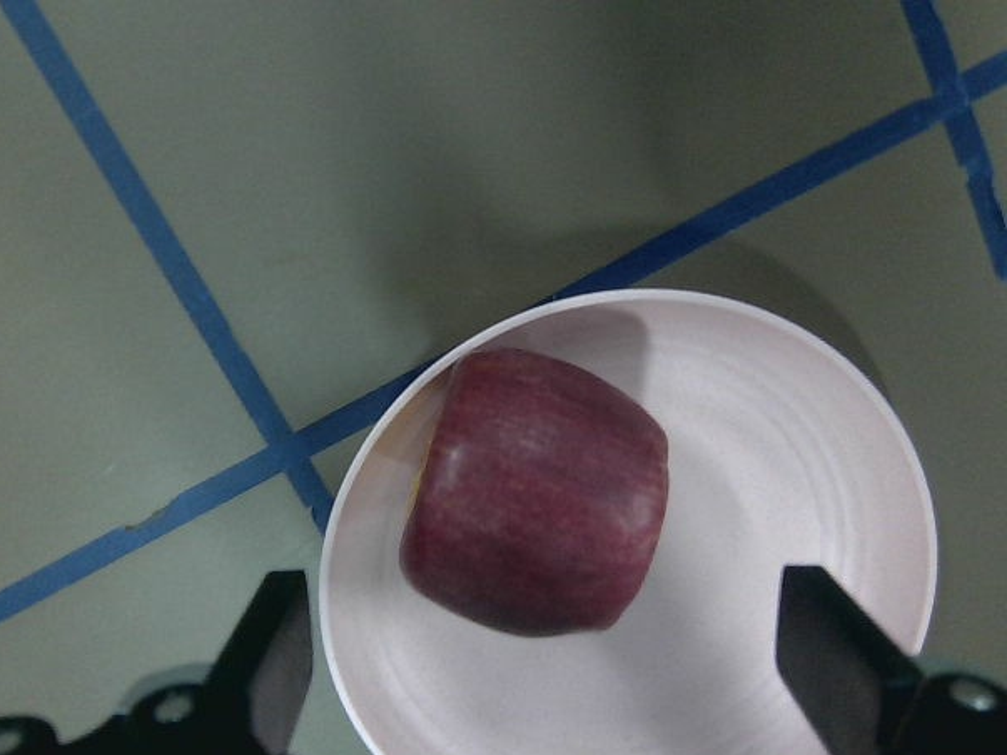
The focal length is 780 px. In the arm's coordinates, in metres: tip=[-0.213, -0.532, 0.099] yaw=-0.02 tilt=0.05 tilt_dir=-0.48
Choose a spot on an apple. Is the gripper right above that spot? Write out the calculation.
Apple: pixel (535, 495)
Where the gripper would land: (531, 531)
Offset right in the picture: about 0.002 m
Offset up in the picture: about 0.009 m
Picture right, in the arm's axes = (cos(yaw), sin(yaw)) = (cos(-0.02), sin(-0.02)) = (1.000, -0.020)
Picture up, in the arm's axes = (-sin(yaw), cos(yaw)) = (0.020, 1.000)
Move = offset right * picture right + offset up * picture up = 0.002 * (1.000, -0.020) + 0.009 * (0.020, 1.000) = (0.002, 0.009) m
Goal = tip + move = (-0.213, -0.532) + (0.002, 0.009) = (-0.211, -0.523) m
Length of the move = sqrt(0.002^2 + 0.009^2) = 0.009 m
Lined up (within 0.02 m)? 0.009 < 0.02, so yes
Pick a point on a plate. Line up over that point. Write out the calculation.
Plate: pixel (772, 501)
Where the gripper would land: (531, 531)
Offset right in the picture: about 0.087 m
Offset up in the picture: about -0.021 m (measured in the arm's xy plane; from this camera angle, the point appears above the landing spot)
Picture right, in the arm's axes = (cos(yaw), sin(yaw)) = (cos(-0.02), sin(-0.02)) = (1.000, -0.020)
Picture up, in the arm's axes = (-sin(yaw), cos(yaw)) = (0.020, 1.000)
Move = offset right * picture right + offset up * picture up = 0.087 * (1.000, -0.020) + (-0.021) * (0.020, 1.000) = (0.087, -0.023) m
Goal = tip + move = (-0.213, -0.532) + (0.087, -0.023) = (-0.126, -0.555) m
Length of the move = sqrt(0.087^2 + (-0.023)^2) = 0.090 m
Lined up to begin with (within 0.02 m)? 0.090 >= 0.02, so no
